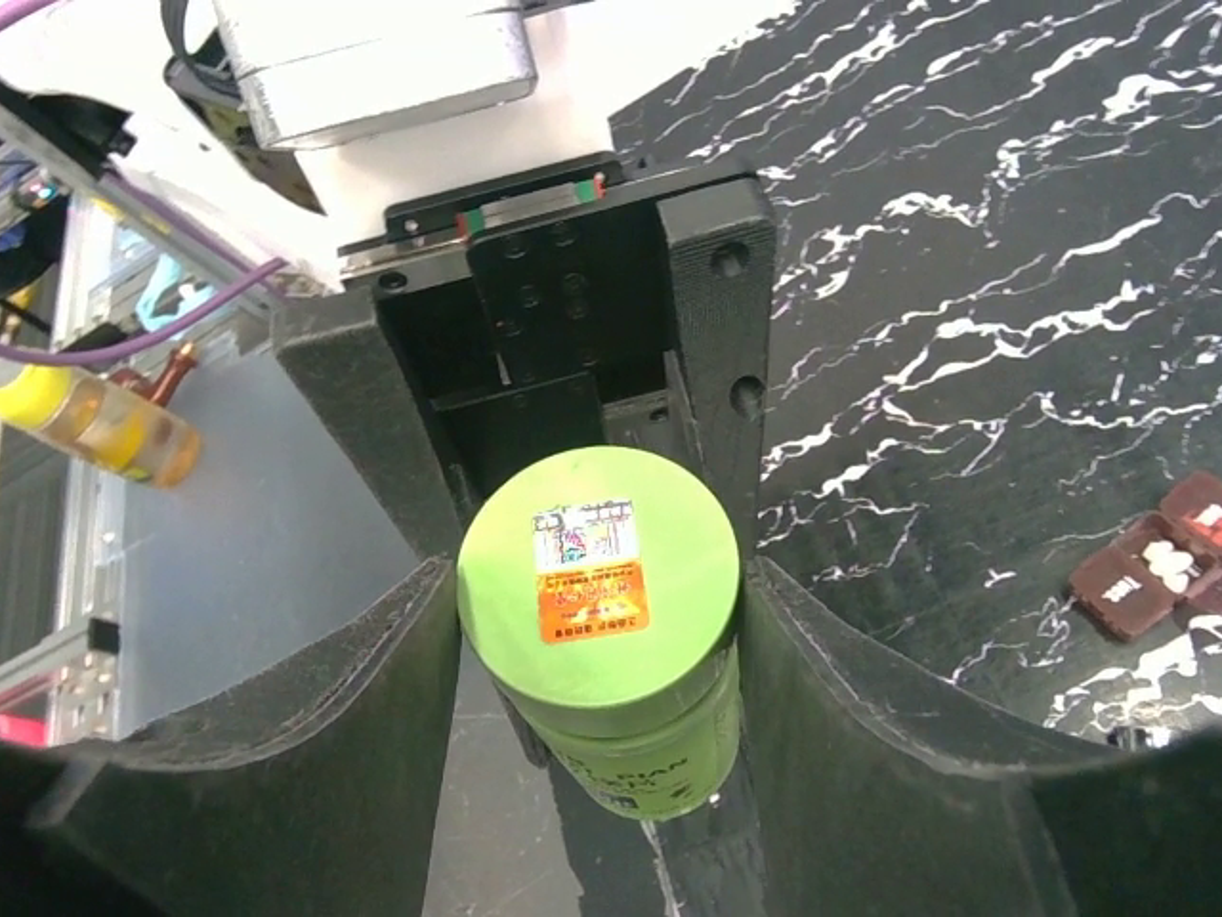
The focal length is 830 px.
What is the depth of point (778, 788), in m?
0.113
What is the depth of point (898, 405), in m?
0.509
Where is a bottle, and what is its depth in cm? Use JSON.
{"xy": [60, 402], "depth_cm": 68.3}
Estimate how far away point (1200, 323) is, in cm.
45.3
